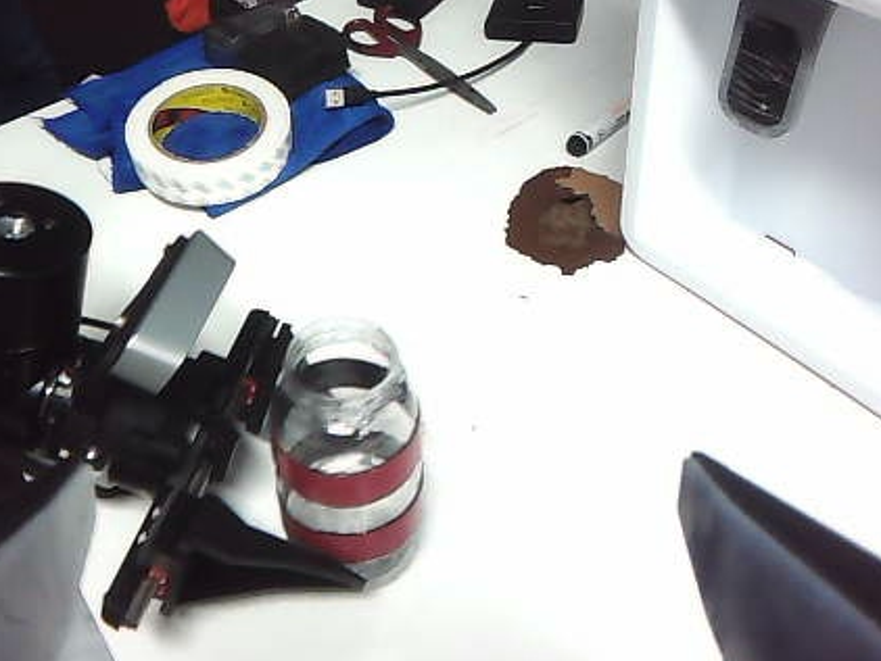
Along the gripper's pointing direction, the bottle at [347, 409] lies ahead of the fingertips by 212mm.
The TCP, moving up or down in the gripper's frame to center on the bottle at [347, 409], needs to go 168mm down.
